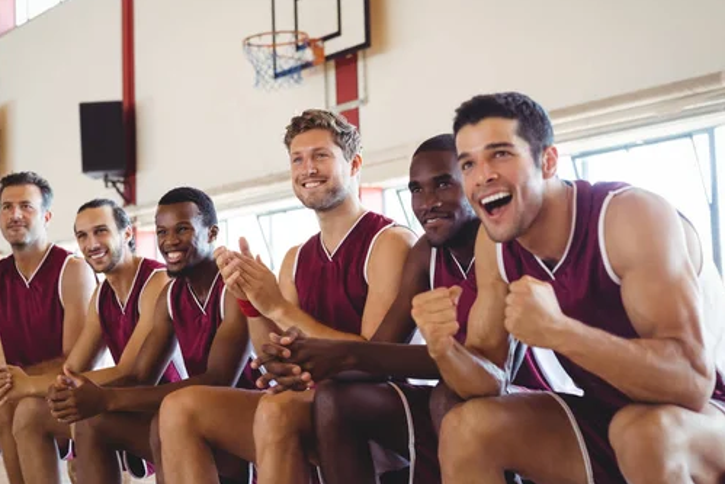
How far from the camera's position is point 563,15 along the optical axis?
19.0 ft

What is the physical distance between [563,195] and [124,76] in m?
7.90

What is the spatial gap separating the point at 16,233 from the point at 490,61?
11.0 ft

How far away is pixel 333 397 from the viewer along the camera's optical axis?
2.25 metres

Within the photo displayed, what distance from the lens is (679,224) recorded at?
1873 millimetres

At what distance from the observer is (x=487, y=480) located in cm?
187

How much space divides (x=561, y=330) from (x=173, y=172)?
732 centimetres

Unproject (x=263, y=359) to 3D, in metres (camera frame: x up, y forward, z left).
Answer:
(-0.28, 2.34, 0.24)

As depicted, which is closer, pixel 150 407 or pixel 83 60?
pixel 150 407

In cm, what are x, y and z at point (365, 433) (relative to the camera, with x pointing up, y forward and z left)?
(-45, 231, -1)

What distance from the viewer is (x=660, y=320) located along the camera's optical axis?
179 cm

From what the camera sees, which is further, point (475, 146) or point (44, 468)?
point (44, 468)

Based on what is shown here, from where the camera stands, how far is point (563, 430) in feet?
6.38

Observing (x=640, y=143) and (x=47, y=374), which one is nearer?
(x=47, y=374)

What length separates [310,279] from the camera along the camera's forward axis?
2925mm

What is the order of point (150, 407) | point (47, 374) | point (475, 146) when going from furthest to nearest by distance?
point (47, 374)
point (150, 407)
point (475, 146)

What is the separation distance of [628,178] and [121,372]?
12.3ft

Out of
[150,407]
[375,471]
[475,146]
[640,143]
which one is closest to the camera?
[475,146]

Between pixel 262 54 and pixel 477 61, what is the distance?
2045mm

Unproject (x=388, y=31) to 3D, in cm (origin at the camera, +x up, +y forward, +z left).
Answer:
(148, 687, -18)

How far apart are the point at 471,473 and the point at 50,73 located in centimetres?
955

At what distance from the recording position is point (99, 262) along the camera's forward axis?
144 inches

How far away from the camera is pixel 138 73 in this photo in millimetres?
9181
